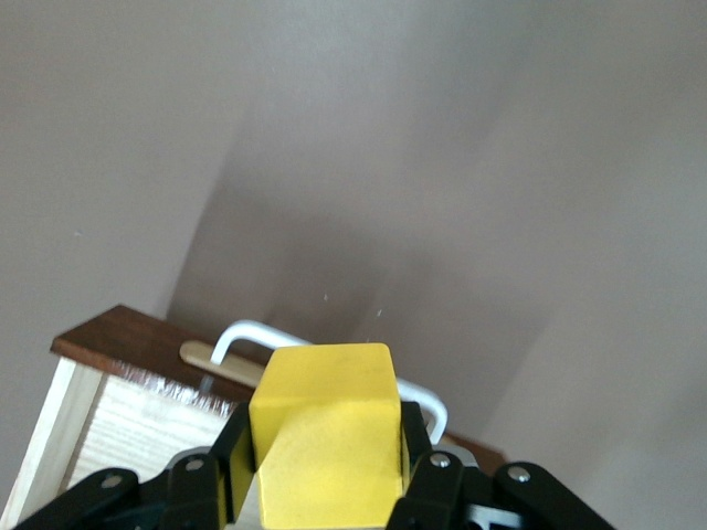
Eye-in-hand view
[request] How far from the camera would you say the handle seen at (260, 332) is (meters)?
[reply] The camera is 0.275 meters from the handle seen at (260, 332).
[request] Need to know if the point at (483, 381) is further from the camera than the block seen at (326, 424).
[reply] yes
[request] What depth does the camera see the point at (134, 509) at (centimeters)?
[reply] Approximately 10.3 centimeters.
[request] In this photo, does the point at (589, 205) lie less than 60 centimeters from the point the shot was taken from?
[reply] yes
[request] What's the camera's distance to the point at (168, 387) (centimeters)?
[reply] 23.8 centimeters or so.
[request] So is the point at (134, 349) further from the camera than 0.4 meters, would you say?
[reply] no
